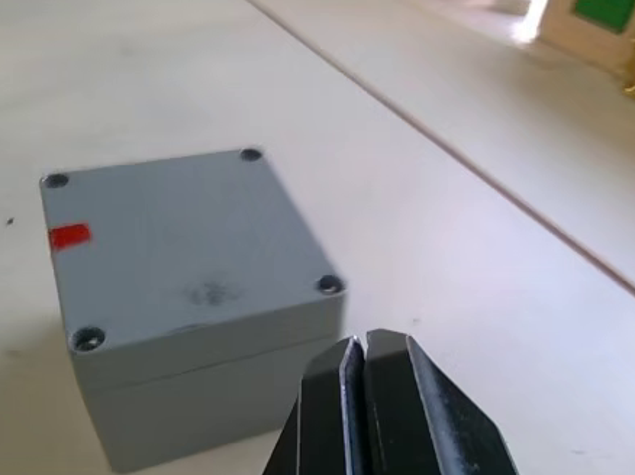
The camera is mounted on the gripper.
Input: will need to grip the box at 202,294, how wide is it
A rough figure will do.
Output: Roughly 63 mm.
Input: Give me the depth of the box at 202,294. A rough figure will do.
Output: Approximately 133 mm.
